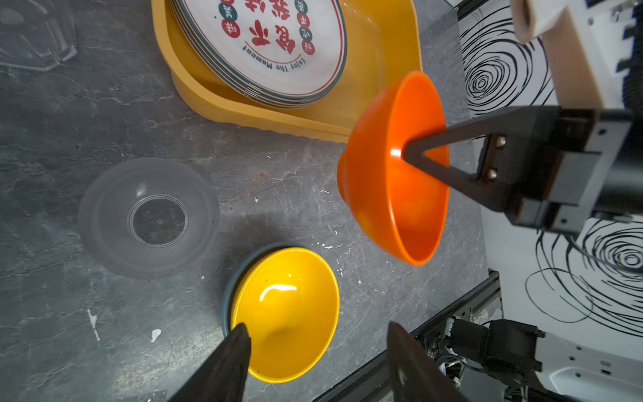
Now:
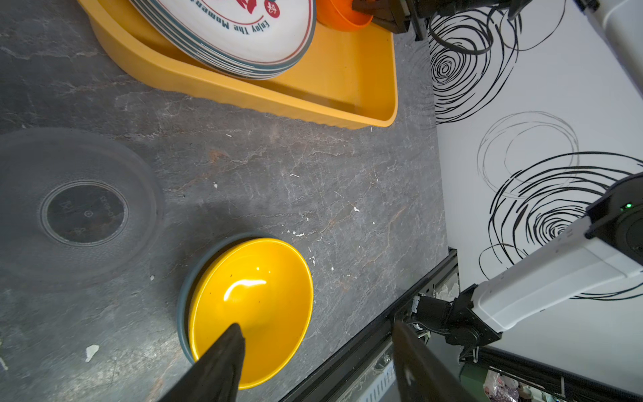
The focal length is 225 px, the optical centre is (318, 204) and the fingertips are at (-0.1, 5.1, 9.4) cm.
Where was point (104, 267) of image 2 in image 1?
[172, 264]
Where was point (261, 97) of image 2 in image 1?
[297, 125]
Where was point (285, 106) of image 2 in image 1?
[317, 131]
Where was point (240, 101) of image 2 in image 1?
[279, 128]
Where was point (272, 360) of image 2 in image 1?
[298, 363]
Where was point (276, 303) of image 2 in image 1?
[304, 310]
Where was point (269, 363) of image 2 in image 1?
[296, 364]
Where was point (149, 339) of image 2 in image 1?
[198, 330]
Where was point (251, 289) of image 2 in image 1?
[283, 293]
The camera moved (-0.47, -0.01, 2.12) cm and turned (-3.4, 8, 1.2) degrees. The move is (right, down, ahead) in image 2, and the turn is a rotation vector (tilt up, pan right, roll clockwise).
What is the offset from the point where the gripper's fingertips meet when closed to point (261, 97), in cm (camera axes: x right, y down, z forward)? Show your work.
In image 1: (297, 125)
Lens distortion: small
Without the rotation = (297, 125) rotated by (3.4, -8, -1.2) degrees = (262, 108)
Shift in y = 108 - 97 = 11 px
Pixels from centre = 108 - 204 = -96 px
Depth = (focal length * move down - pixels from centre * move ahead) / shift = (225 * (-0.01) - (-96) * 2.12) / 11 = (-2.25 - (-203.52)) / 11 = 201.27 / 11 = 18.3 cm
Right of the camera: about -4.7 cm
Down from the camera: about -8.2 cm
Offset = (right, down, depth) - fingertips = (-4.7, -8.2, 18.3) - (-0.1, 5.1, 9.4) = (-4.6, -13.3, 8.9) cm
Between the fingers? no
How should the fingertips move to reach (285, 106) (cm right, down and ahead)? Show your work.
In image 1: (317, 131)
Lens distortion: small
Without the rotation = (317, 131) rotated by (3.4, -8, -1.2) degrees = (283, 115)
Shift in y = 115 - 106 = 9 px, too small to triangulate
Depth: about 21.2 cm
Right of the camera: about -3.1 cm
Down from the camera: about -8.6 cm
Offset = (right, down, depth) - fingertips = (-3.1, -8.6, 21.2) - (-0.1, 5.1, 9.4) = (-3.0, -13.7, 11.8) cm
Between the fingers? no
